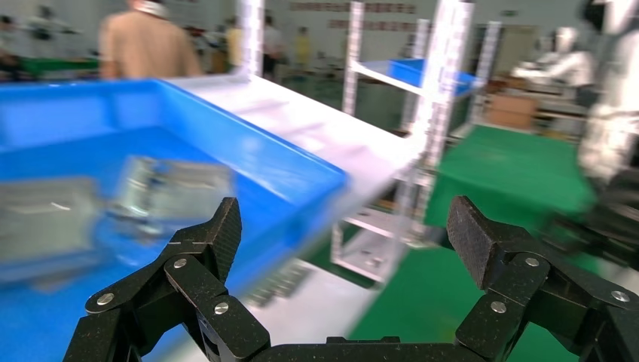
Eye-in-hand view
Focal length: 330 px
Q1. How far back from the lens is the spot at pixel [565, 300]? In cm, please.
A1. The depth is 9.6 cm.

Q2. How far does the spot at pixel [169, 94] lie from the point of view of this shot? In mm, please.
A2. Around 457 mm.

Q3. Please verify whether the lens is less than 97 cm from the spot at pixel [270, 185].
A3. Yes

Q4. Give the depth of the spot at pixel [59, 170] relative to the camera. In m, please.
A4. I'd say 0.351 m.

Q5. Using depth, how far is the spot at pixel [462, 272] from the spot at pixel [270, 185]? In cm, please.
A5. 59.6 cm or so.

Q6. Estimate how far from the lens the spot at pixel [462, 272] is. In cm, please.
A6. 78.2 cm from the camera.

